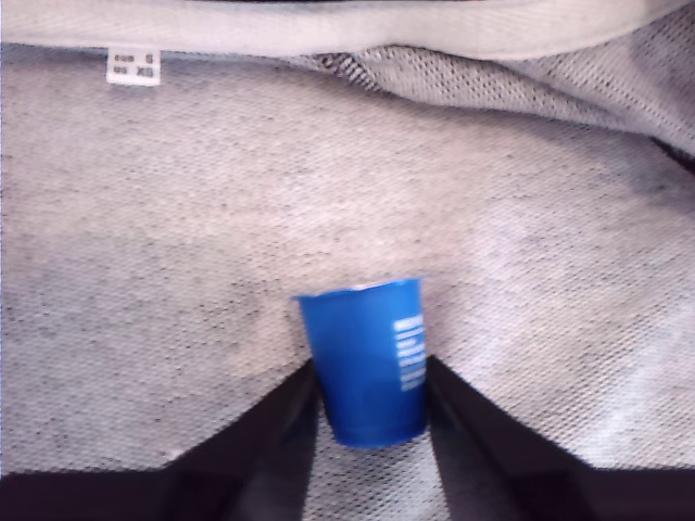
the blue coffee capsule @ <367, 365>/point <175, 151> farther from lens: Point <175, 151>
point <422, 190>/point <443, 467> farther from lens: Point <422, 190>
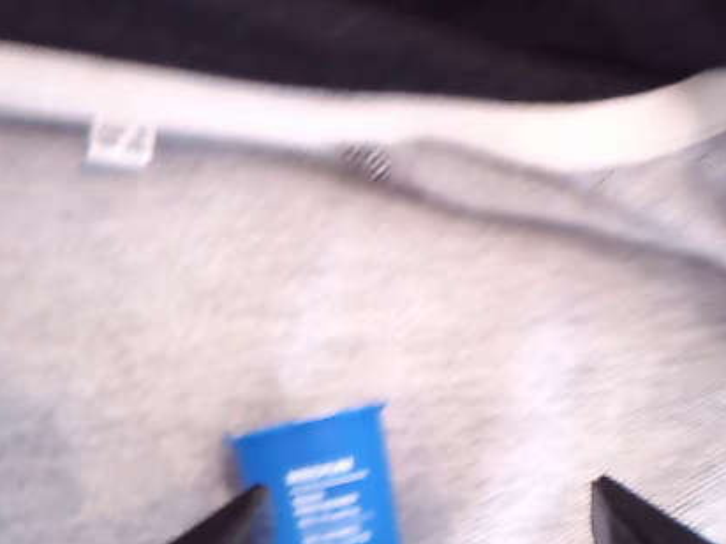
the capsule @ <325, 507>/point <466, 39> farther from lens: Point <466, 39>
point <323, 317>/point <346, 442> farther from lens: Point <323, 317>
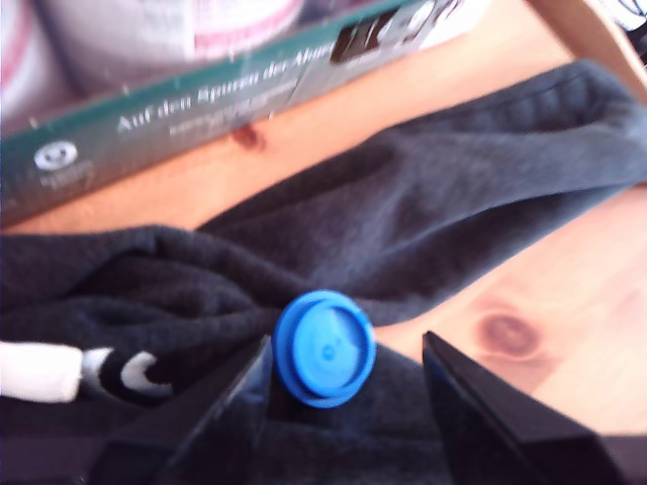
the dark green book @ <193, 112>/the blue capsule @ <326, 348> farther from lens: The dark green book
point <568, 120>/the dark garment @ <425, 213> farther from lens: Point <568, 120>
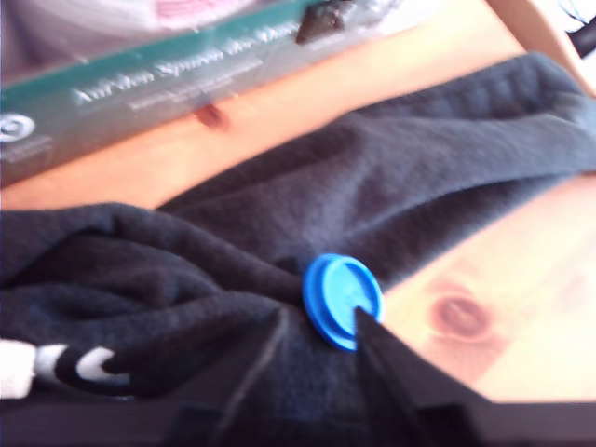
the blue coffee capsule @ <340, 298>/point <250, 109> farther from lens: Point <250, 109>
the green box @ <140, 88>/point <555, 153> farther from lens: Point <555, 153>
